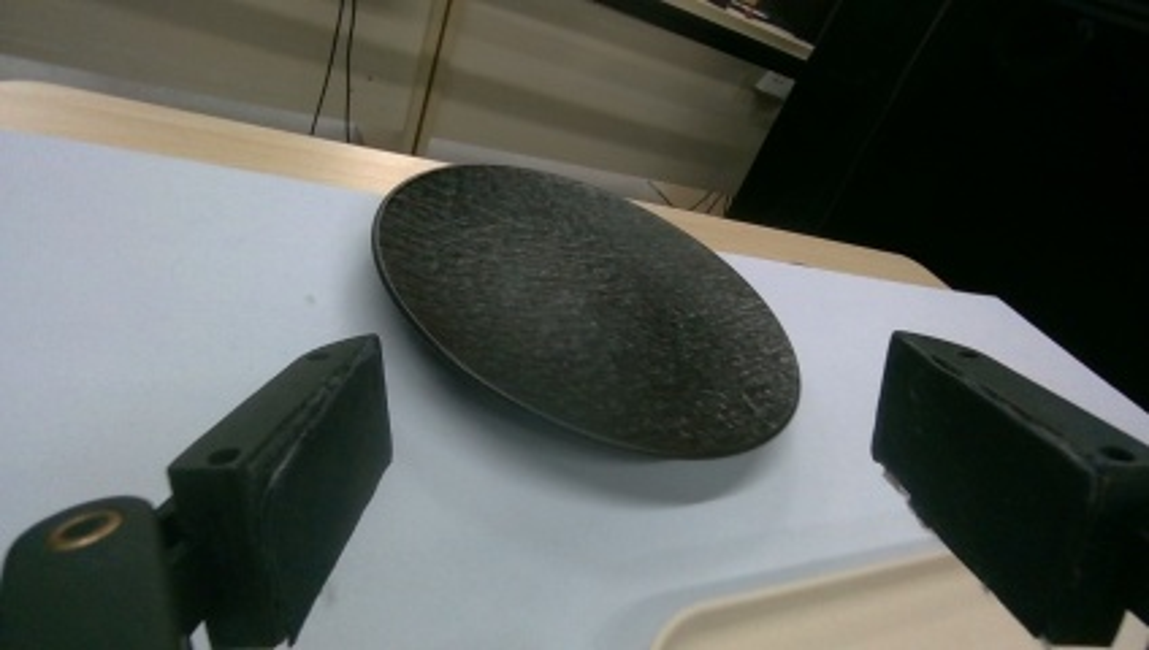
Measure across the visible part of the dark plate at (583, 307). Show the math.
Real size ≈ 19.9 cm
Opposite edges: (380, 207), (792, 413)
Size in pixels = sqrt((792 - 380)^2 + (413 - 207)^2) = 461 px
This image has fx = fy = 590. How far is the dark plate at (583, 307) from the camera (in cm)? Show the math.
Depth = focal length * real size / size in pixels = 590 * 19.9 / 461 = 25.5 cm
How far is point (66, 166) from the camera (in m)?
0.235
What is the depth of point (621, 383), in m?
0.248
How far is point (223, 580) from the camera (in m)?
0.061
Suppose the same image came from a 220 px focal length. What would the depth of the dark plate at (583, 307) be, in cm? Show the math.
Depth = focal length * real size / size in pixels = 220 * 19.9 / 461 = 9.5 cm
